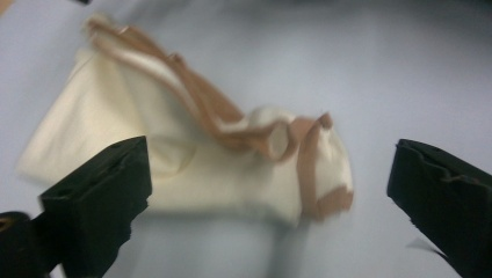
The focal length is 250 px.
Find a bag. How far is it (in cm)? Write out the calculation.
Pixel: (192, 174)
Edges: (61, 93), (334, 215)
Apparent size = √((334 − 61)² + (215 − 93)²) = 299 px
Real size ≈ 21.2 cm
Distance = focal length × real size ÷ apparent size = 250 × 21.2 ÷ 299 = 17.7 cm
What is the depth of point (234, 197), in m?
0.169
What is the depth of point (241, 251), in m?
0.156
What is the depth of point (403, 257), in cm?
14.7
